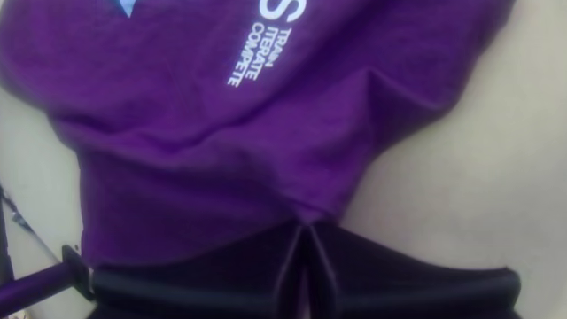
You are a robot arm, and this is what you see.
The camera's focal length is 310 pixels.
For this image, determine the depth of pixel (130, 33). [metres] Roughly is fine.
0.19
How far is it from pixel (133, 239) over to pixel (560, 181)? [metres] Roughly is fine.
0.27
Report the point-to-point distance between pixel (96, 161) and pixel (475, 51). [metres] Roughly is fine.
0.24
Of the two, pixel (96, 161) and pixel (365, 69), which one is farther back?
pixel (96, 161)
